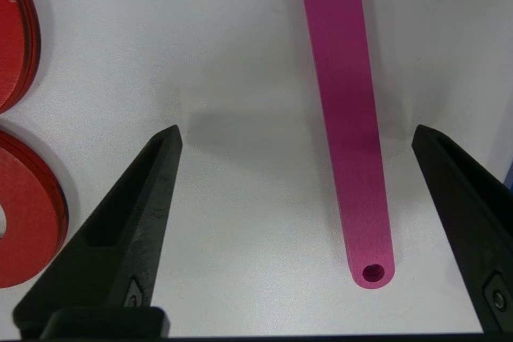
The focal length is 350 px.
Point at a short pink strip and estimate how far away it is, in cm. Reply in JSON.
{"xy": [352, 137], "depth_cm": 12.2}
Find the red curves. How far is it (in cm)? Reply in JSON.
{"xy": [32, 212], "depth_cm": 13.2}
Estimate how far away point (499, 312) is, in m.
0.08
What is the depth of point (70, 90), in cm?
12.5
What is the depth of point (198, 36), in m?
0.12
